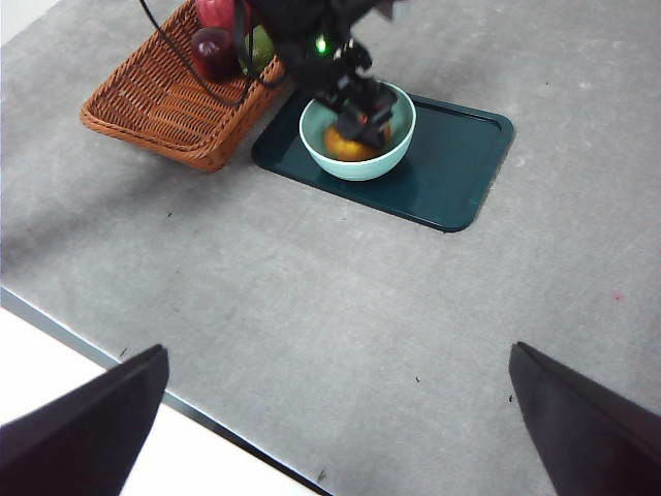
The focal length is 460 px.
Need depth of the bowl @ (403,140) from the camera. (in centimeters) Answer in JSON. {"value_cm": 47}
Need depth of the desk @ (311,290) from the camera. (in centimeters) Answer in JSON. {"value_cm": 45}
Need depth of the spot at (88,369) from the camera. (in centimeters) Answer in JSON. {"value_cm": 44}
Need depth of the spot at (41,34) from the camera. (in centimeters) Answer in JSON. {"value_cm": 75}
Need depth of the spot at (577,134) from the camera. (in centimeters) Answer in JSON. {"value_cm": 50}
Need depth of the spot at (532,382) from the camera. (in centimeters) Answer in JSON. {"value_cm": 11}
